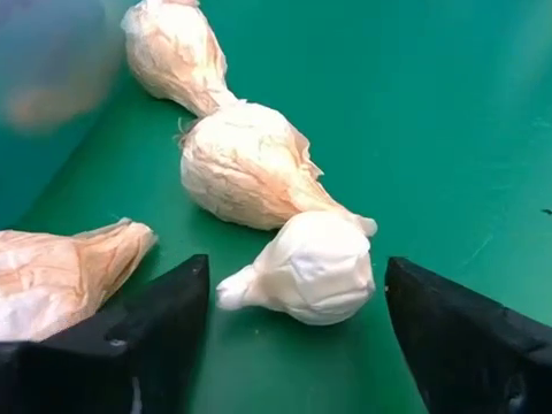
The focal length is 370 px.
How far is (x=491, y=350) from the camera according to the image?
6.3cm

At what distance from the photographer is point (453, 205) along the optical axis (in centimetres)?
15.5

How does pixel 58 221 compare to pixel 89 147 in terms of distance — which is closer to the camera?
pixel 58 221

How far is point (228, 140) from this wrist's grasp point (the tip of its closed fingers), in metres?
0.05

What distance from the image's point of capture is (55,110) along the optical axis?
12.7cm

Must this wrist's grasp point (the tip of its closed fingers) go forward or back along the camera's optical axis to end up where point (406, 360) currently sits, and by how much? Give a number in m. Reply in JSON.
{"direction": "back", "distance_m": 0.022}

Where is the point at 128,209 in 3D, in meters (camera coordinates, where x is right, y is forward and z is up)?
(-0.054, 0.132, -0.001)

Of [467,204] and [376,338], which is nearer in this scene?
[376,338]

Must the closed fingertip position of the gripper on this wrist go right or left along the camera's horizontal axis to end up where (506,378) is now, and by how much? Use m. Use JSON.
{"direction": "right", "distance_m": 0.032}

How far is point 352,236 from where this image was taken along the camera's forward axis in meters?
0.10

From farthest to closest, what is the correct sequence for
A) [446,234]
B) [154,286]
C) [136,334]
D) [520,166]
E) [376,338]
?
[520,166]
[446,234]
[376,338]
[154,286]
[136,334]

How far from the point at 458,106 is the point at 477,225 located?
0.288 ft

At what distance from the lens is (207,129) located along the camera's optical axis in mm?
118

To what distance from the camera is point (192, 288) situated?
93 mm

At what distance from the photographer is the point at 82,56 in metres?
0.13

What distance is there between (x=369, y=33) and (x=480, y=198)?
0.15 metres

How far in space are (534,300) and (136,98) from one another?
0.18 metres

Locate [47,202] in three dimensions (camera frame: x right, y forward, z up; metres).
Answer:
(-0.083, 0.129, 0.001)

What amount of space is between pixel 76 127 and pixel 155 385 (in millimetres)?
114

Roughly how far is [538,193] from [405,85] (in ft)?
0.29

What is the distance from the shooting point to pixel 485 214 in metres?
0.15

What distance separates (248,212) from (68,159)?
81 millimetres

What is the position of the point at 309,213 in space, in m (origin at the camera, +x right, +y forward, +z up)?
(0.009, 0.104, -0.002)

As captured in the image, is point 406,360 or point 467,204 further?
point 467,204

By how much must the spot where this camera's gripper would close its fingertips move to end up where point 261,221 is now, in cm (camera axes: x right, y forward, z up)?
(-0.9, 1.1, 1.6)

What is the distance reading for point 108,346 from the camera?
57 mm

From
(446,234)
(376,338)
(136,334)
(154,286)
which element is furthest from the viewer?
(446,234)
